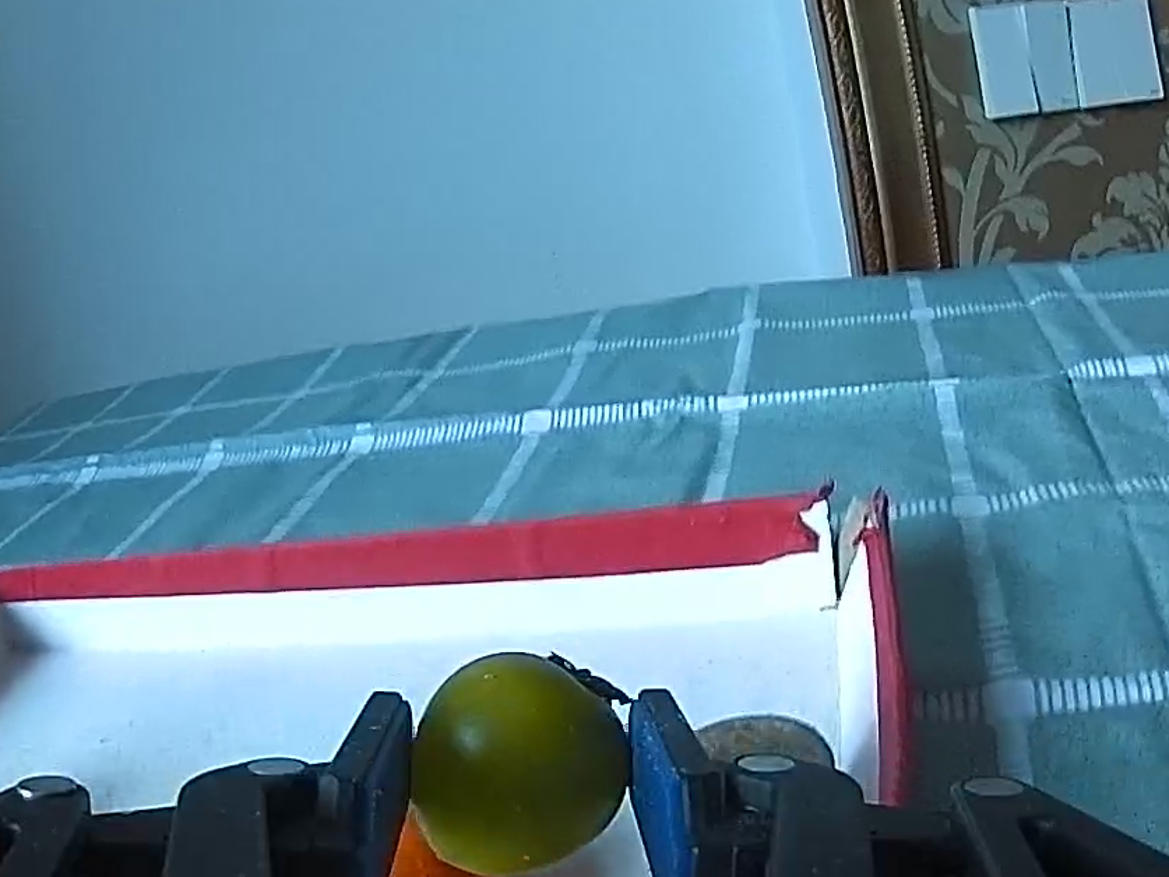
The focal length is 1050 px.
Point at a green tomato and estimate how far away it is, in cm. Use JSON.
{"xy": [517, 756], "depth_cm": 12.4}
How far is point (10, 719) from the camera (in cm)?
32.2
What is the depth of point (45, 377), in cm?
88.9
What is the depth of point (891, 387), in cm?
41.1
